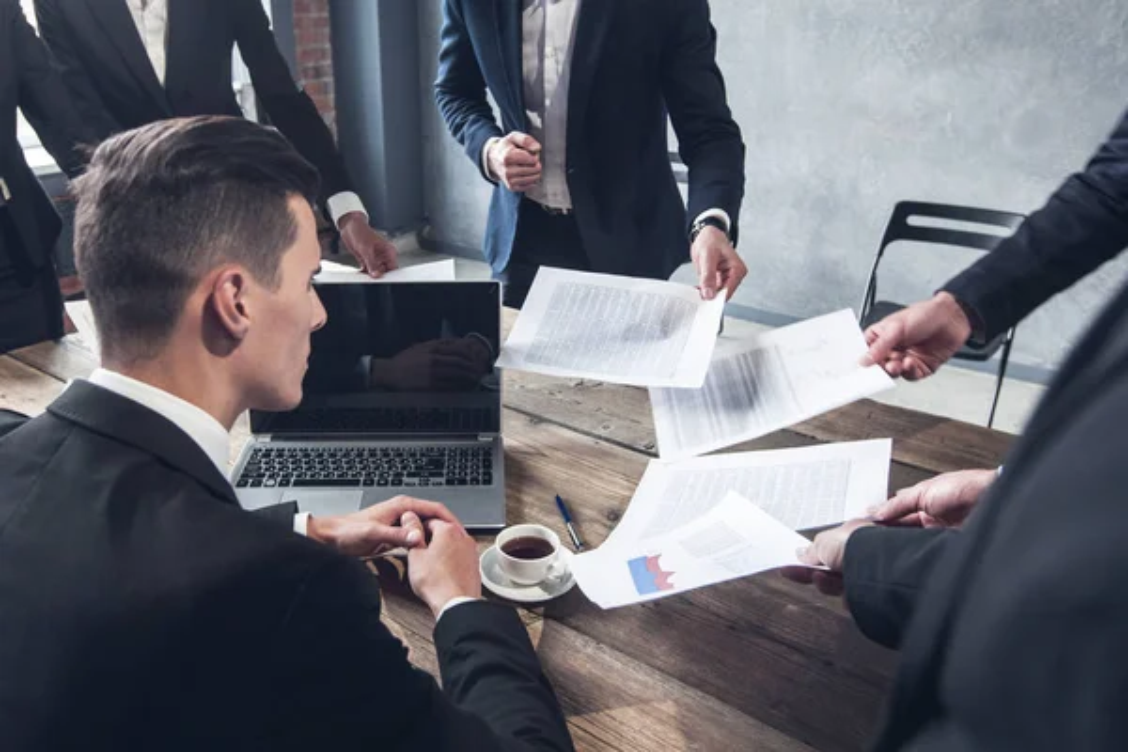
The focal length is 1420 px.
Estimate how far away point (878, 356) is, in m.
1.814
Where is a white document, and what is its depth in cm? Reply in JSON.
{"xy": [762, 484], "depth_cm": 173.2}
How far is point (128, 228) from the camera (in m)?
1.404
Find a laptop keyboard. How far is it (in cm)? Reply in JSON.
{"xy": [365, 467], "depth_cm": 180.6}
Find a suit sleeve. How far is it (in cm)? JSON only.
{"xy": [890, 576], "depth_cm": 144.0}
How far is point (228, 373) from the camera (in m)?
1.437
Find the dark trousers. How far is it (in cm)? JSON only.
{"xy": [540, 250], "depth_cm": 247.5}
